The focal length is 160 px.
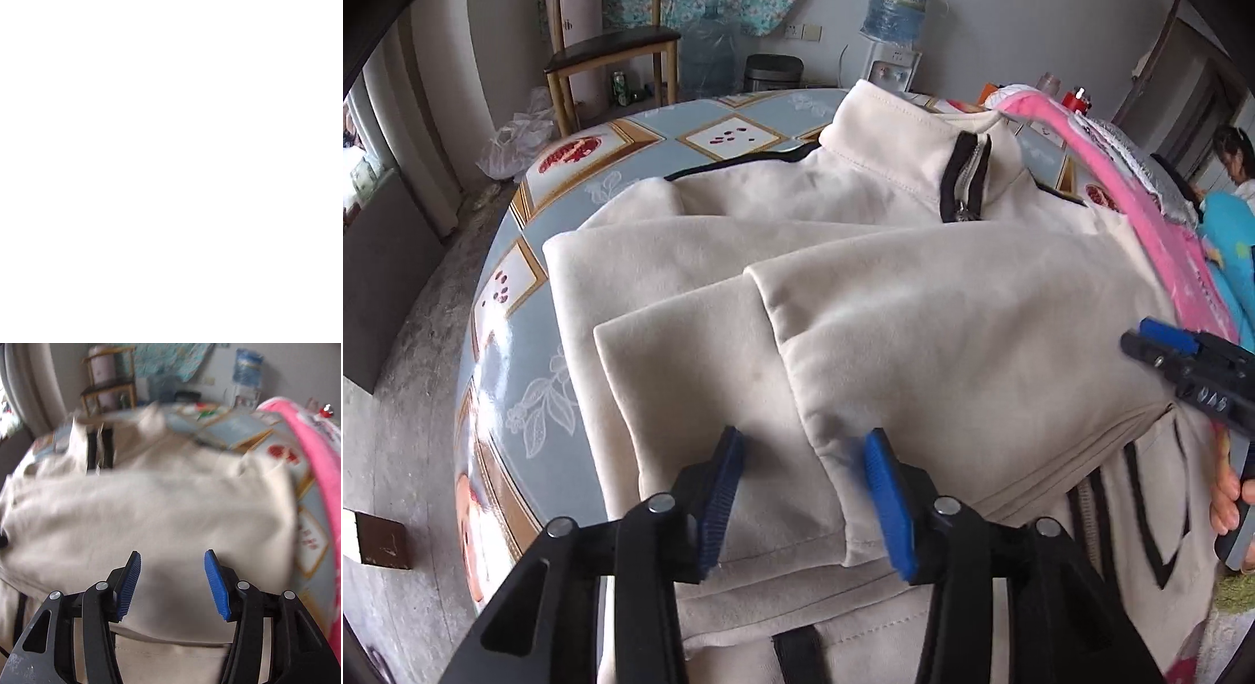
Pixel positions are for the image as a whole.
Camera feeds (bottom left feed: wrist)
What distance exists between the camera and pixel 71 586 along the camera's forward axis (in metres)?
0.117

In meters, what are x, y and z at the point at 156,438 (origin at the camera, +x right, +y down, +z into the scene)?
(-0.019, -0.104, 0.206)

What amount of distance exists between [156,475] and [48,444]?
322 mm

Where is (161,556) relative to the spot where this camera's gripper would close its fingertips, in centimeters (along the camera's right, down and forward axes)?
(-1.1, -0.2, 0.3)

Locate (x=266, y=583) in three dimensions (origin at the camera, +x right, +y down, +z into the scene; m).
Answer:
(0.077, 0.057, 0.104)

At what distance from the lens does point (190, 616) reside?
10.3 centimetres

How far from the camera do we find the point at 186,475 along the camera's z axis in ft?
0.600

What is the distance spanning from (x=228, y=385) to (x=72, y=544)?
1.655m

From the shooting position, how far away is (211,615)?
102 millimetres

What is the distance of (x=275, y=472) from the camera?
0.162m

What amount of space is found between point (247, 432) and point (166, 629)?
0.293 metres

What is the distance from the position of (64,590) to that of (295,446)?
37.4 centimetres

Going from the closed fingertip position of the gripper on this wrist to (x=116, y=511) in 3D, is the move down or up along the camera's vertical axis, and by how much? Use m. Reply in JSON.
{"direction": "up", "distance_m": 0.040}

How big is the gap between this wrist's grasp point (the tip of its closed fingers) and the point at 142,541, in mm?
33

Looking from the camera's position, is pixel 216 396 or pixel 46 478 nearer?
pixel 46 478

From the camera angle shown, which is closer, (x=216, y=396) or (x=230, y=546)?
(x=230, y=546)

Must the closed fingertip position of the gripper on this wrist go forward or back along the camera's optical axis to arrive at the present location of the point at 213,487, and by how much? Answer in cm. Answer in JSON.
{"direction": "forward", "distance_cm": 3.9}

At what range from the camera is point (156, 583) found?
119 mm

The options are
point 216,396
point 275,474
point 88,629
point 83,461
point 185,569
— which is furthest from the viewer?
point 216,396

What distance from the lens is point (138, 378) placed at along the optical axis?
1107 mm

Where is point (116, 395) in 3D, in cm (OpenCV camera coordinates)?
(-55.0, -119.3, 124.4)

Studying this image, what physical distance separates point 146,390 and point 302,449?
4.953ft

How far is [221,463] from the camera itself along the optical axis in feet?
0.643

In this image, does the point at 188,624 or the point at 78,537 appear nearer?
the point at 188,624

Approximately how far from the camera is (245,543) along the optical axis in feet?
0.415

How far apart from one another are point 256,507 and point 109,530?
0.148 metres

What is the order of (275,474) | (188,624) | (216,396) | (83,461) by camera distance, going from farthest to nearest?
(216,396), (83,461), (275,474), (188,624)
